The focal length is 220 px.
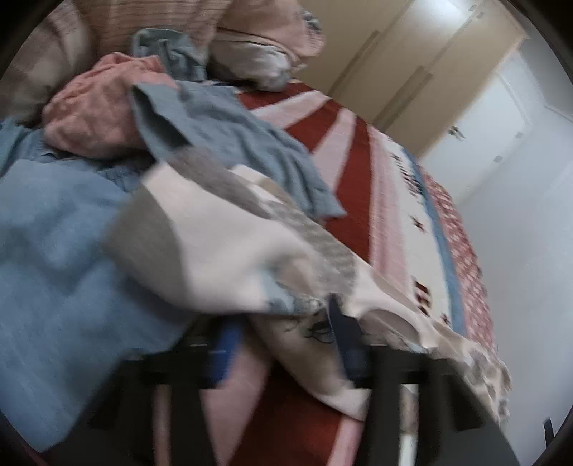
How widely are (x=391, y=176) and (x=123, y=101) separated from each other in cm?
57.8

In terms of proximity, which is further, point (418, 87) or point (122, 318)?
point (418, 87)

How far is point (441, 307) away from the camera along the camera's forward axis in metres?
0.288

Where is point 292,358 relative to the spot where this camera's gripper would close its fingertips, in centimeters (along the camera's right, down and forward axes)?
(0.5, 3.8, -0.7)

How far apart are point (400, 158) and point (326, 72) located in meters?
1.088

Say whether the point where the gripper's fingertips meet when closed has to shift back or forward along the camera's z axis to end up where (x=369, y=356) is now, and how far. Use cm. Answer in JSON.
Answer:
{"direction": "back", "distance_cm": 6.5}

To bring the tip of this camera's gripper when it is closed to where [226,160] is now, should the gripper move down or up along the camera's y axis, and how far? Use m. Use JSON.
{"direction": "up", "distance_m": 0.110}

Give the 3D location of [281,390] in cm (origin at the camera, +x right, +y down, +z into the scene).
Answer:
(-0.2, 10.2, 12.4)

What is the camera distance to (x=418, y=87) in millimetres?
1101

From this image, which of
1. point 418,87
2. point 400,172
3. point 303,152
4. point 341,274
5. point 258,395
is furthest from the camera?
point 418,87

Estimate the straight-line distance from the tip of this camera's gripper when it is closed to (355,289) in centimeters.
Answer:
10.3

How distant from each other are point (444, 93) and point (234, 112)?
1.800 metres

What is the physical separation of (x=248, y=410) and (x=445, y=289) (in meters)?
0.397

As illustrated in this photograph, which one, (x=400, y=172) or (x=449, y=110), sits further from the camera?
(x=449, y=110)

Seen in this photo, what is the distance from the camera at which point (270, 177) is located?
0.211m

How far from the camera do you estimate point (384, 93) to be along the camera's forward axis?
1.235 meters

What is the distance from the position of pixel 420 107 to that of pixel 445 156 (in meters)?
0.963

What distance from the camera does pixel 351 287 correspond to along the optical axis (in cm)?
20.4

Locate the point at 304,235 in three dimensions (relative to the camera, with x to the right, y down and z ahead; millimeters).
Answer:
(17, -5, 191)

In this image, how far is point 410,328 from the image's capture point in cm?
21.2

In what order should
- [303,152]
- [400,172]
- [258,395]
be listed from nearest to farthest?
[258,395] < [303,152] < [400,172]

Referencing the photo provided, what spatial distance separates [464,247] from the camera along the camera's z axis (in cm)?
57.4

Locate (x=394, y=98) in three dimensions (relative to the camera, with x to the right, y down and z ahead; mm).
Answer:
(819, -1072, 1243)

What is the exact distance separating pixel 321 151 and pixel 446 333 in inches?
15.10

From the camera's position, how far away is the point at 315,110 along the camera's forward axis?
56.7 centimetres

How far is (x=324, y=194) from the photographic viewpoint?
23.0cm
